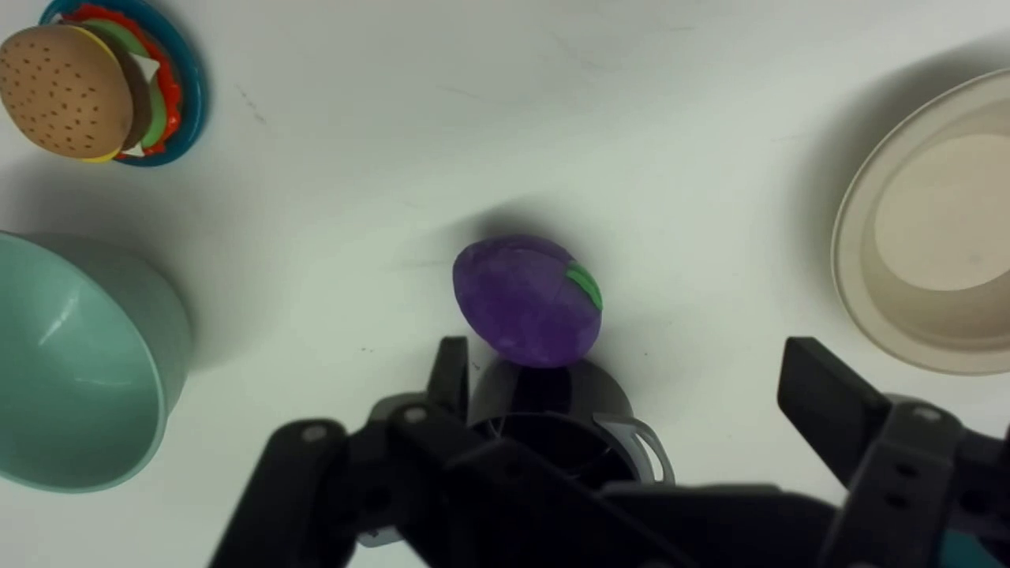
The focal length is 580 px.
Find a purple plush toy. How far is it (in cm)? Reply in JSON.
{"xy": [525, 303], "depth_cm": 30.7}
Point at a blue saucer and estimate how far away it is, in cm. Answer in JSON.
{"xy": [190, 87], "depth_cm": 32.8}
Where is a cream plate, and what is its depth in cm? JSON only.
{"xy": [939, 217], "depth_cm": 31.9}
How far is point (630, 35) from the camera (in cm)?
30.6
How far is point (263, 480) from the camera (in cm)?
9.7
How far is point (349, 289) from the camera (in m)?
0.379
